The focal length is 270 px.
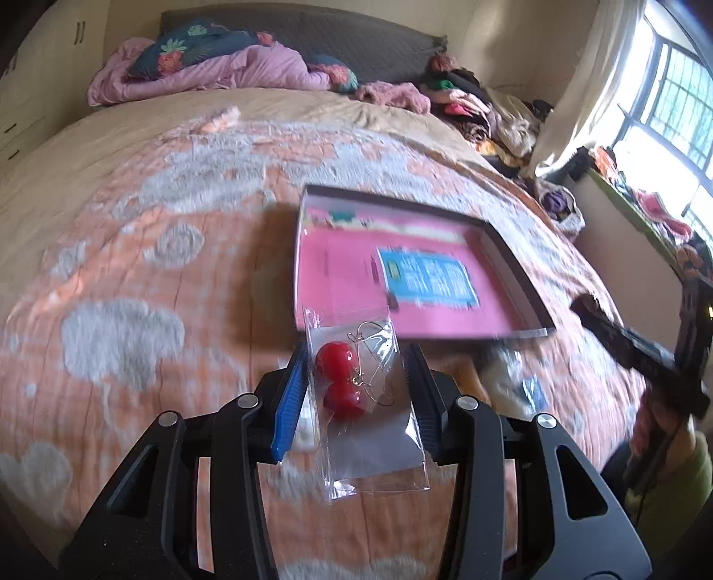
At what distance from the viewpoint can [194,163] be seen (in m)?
0.392

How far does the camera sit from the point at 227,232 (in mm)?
287

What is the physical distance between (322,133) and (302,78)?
819 mm

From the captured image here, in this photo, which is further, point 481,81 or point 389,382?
point 481,81

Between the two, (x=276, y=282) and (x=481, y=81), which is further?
(x=481, y=81)

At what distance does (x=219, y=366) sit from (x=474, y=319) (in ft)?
0.867

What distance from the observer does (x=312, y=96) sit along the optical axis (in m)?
1.024

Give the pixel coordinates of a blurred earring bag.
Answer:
[370, 402]

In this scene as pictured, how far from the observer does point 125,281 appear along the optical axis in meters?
0.212

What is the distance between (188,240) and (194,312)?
0.102m

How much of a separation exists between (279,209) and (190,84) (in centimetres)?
121.4

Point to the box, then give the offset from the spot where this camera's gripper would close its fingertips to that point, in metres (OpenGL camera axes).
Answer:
(514,266), offset (0.229, 0.061, -0.219)

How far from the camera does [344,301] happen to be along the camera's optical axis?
0.870ft

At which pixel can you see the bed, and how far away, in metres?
[134, 277], 0.220 metres

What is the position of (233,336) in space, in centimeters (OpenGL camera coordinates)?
(-10.1, -4.3, -20.9)

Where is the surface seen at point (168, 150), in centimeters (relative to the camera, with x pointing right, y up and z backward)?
(-37.6, 27.0, -40.9)

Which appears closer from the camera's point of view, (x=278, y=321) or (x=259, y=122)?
(x=278, y=321)

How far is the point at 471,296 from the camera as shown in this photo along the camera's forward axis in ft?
1.048

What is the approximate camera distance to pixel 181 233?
0.877ft

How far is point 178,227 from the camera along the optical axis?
267 millimetres
